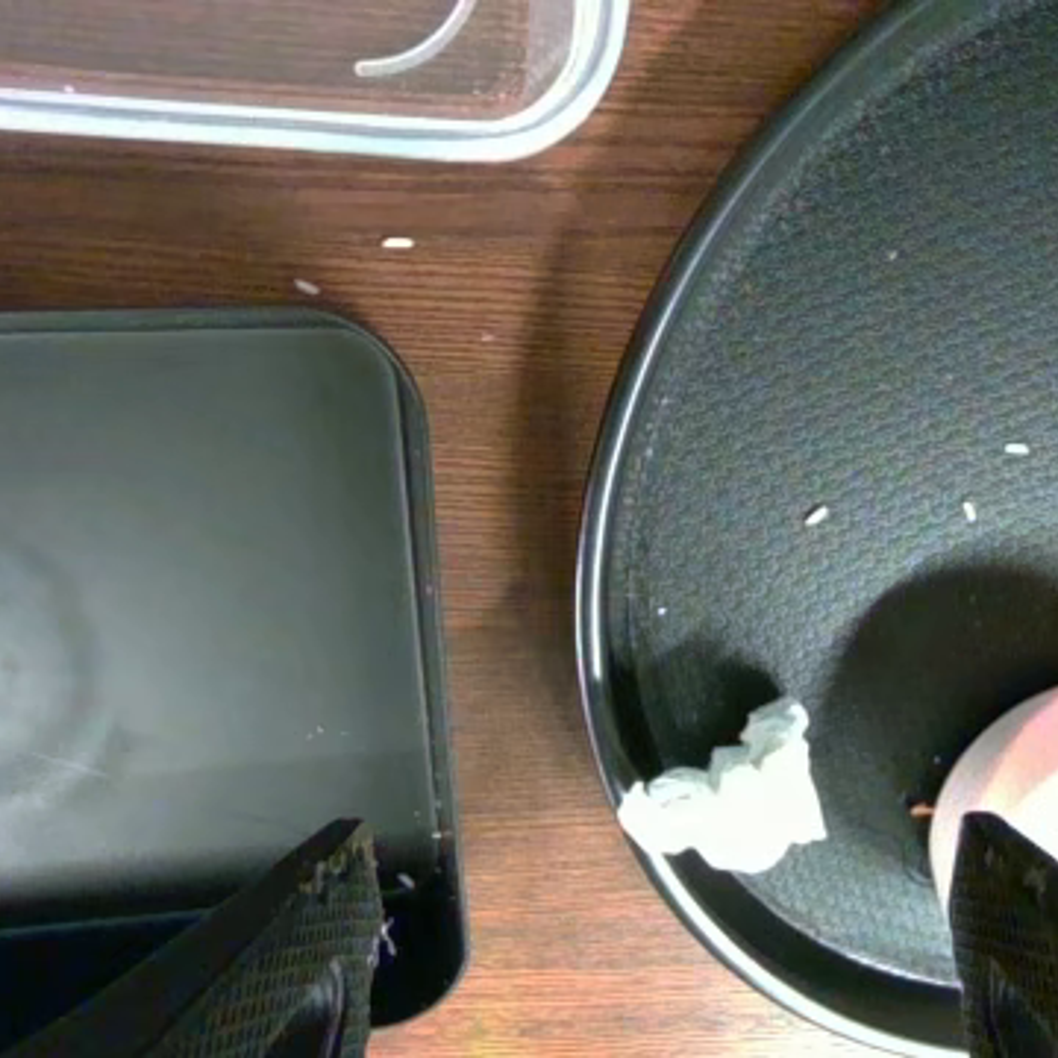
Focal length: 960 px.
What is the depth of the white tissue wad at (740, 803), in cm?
26.5
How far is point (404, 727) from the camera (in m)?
0.265
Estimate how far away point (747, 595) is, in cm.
26.7
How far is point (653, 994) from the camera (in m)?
0.314
